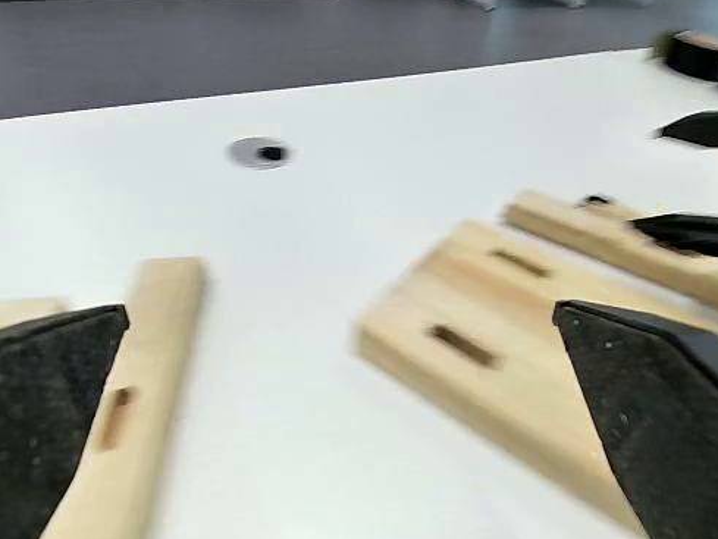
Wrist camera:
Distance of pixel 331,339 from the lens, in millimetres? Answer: about 264 mm
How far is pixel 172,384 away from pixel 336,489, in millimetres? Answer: about 97 mm
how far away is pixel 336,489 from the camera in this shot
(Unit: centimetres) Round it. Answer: about 19 cm
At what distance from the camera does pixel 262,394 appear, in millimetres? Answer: about 230 mm
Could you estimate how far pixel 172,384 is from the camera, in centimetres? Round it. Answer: about 22 cm
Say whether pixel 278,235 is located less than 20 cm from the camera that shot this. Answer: no
